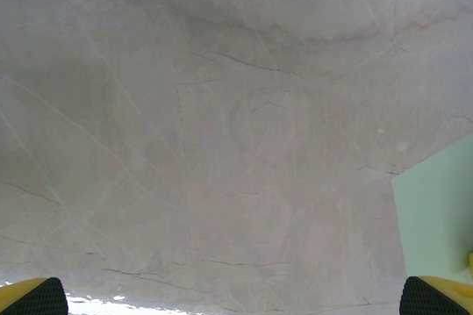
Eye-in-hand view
> how much further forward from the fingertips to the green paper at (455,197)
(Unit: centimeters) Roughly is fine. Return JSON.
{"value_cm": 12}
> How much do the fingers need to go left or right to get in line with the green paper at (455,197) in centimeters? Roughly is fine. Return JSON. Count right as positive.
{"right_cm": 15}
